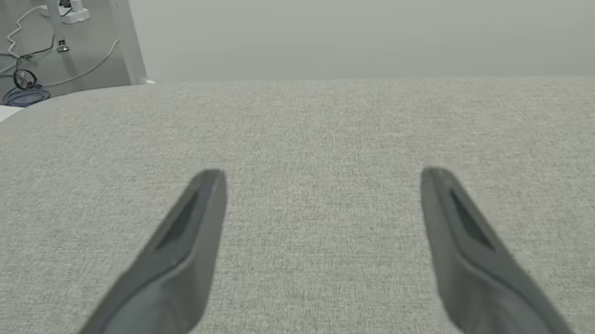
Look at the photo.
### how far between the surface at [590, 309] and the surface at [17, 310]
In centimeters, please. A rough figure will do.
Looks like 28 cm.

### Find the difference in distance from the camera, the surface at [538, 238] versus the surface at [590, 309]. In centimeters, please. A rough figure will do.
Just about 4 cm.

### Which is closer: the surface at [277, 199], the surface at [17, 310]?
The surface at [17, 310].

### Find out if the surface at [311, 287] is farther than 50 cm from the camera
No.

### Which is the closer of the two, the surface at [80, 100] or the surface at [275, 45]?
The surface at [80, 100] is the nearer one.

### I want to know how far the surface at [538, 238] is from the surface at [277, 199]. In centimeters, please. A rough figure will do.
Somewhere around 15 cm.

